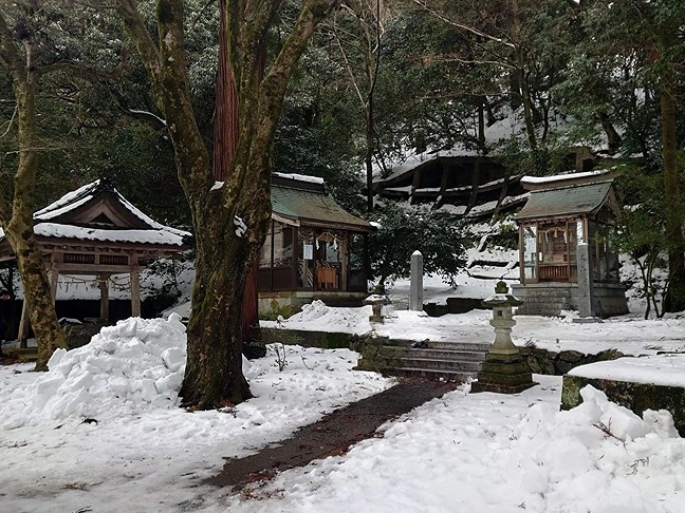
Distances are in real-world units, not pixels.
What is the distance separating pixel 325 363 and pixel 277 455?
5.03 metres

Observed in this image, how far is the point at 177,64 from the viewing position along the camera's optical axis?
6699 mm

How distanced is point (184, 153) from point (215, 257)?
1430mm

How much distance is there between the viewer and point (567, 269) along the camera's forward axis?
17.7 metres

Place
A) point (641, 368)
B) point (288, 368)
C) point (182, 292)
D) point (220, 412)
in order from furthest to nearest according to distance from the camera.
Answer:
point (182, 292) → point (288, 368) → point (220, 412) → point (641, 368)

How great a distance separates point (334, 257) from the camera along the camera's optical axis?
2242 cm

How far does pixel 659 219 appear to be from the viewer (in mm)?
13397

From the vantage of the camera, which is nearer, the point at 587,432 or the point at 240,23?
the point at 587,432

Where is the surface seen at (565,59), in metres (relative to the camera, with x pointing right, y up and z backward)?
(9.94, 8.80, -22.70)

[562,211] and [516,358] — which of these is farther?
[562,211]

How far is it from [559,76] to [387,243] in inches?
467

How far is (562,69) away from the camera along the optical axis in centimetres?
2382

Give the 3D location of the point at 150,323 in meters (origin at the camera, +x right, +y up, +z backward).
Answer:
(-2.95, -1.03, -7.98)

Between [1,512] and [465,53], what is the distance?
28337 mm

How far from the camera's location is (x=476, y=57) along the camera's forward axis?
27.0 meters

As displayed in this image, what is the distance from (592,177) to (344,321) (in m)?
10.0

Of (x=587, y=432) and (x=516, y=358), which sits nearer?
(x=587, y=432)

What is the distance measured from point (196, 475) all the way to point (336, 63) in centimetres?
2316

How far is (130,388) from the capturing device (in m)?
6.56

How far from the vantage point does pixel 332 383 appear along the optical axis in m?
8.34

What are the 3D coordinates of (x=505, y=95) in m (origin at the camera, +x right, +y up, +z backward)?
(9.23, 9.11, -28.81)

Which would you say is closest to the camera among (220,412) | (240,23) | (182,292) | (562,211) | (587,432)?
(587,432)

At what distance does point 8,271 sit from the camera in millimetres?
18254
